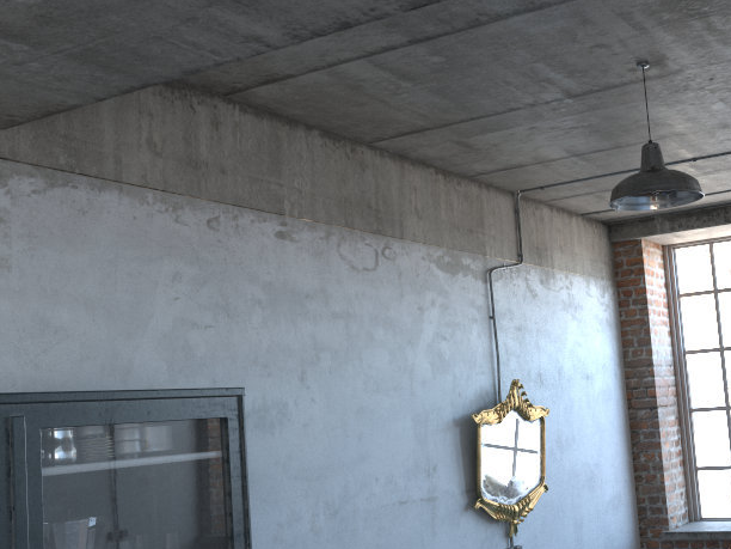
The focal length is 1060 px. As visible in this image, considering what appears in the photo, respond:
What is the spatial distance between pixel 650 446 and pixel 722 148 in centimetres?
366

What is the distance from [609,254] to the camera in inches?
413

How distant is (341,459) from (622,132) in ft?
9.44

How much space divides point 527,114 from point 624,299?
4.50 metres

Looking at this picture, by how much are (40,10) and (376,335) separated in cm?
377

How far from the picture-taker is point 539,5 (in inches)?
186

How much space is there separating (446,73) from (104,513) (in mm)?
2890

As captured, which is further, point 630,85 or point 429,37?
point 630,85

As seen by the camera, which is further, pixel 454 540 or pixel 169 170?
pixel 454 540

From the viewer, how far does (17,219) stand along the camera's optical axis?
4.55 meters

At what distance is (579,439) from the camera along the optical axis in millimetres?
9257

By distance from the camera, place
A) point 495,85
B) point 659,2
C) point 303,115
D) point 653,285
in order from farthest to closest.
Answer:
point 653,285
point 303,115
point 495,85
point 659,2

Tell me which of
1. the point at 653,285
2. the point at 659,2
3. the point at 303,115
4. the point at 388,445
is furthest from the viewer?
the point at 653,285

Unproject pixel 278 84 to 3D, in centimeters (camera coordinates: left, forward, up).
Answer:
(45, 564, 100)

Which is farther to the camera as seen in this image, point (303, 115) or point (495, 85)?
point (303, 115)

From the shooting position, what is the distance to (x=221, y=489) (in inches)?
178

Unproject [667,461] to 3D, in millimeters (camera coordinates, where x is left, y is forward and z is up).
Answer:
(-2975, 10247, -1839)

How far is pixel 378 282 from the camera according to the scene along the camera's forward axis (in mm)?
6819

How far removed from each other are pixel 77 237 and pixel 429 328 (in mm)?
3071

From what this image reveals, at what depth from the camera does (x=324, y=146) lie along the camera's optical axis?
256 inches

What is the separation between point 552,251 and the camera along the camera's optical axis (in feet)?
30.4

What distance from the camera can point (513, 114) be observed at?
21.1ft

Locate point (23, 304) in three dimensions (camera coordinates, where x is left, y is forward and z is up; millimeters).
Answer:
(1418, 4515, -125)
